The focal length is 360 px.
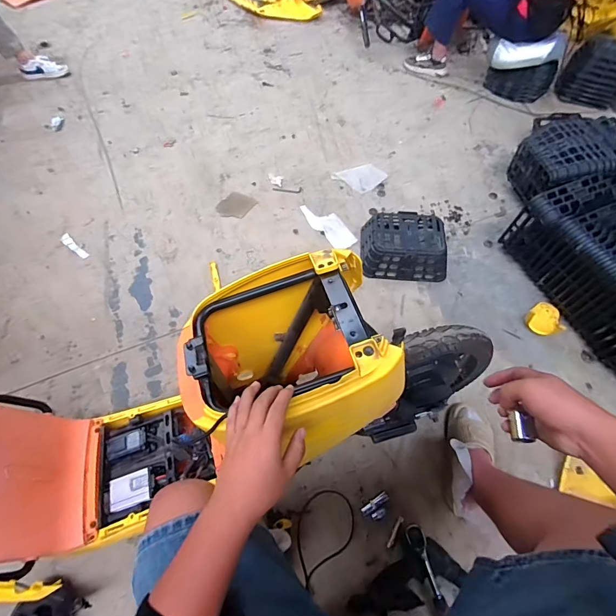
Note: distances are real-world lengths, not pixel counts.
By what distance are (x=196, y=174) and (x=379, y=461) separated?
1398 millimetres

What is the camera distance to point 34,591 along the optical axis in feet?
2.078

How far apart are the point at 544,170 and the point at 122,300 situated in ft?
5.326

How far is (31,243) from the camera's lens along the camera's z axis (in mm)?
1375

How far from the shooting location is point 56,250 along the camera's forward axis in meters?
1.368

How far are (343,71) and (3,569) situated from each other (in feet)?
8.372

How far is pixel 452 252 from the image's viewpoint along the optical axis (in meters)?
1.392

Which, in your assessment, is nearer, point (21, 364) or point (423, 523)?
point (423, 523)

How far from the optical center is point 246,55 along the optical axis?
7.449 feet

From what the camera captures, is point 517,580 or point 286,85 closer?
point 517,580

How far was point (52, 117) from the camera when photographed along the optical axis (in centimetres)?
183.0

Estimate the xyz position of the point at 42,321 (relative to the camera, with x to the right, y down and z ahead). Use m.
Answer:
(-0.873, 0.044, 1.186)

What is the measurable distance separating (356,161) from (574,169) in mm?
848

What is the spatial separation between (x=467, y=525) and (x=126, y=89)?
8.280 feet

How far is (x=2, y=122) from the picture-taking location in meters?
1.836

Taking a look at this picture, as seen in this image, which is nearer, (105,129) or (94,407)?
(94,407)

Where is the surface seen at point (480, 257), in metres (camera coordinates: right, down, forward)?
(0.669, -0.196, 1.421)

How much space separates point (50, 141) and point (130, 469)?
1.706 m

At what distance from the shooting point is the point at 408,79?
2.123 meters

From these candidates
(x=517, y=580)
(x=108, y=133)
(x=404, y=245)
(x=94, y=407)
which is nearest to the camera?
(x=517, y=580)

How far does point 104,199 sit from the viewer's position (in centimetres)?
151.6

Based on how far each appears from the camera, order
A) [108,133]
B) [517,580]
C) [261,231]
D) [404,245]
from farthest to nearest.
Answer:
1. [108,133]
2. [261,231]
3. [404,245]
4. [517,580]

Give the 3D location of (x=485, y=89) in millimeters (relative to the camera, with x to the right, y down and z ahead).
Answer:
(1007, -1238, 2086)
